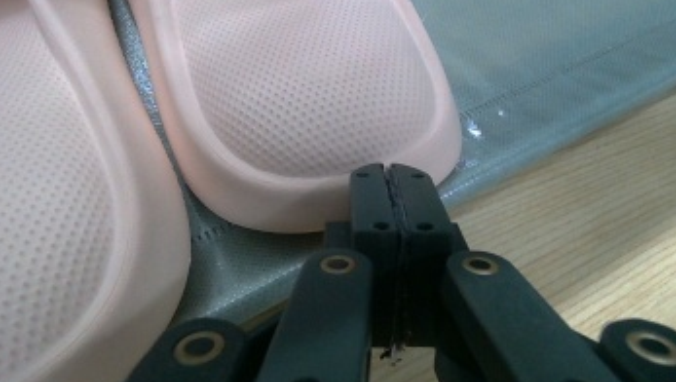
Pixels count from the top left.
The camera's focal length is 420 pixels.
Tell me how far into the scene the point at (164, 65) sits, measured from the camera. (Unit: centimeters)
12.4 centimeters.
What's the distance between the point at (425, 61) and the point at (164, 65)? (Unit: centimeters)
7.6 centimeters.
Depth difference? the point at (375, 16) vs. the point at (456, 347). (Unit: centimeters)
6.3 centimeters.
The point at (425, 61) nearer to the lens than the point at (661, 100)? True or false?
True.
I'd like to know the distance between the point at (511, 108) and the point at (421, 43). (Unit: centimeters)
4.8 centimeters.
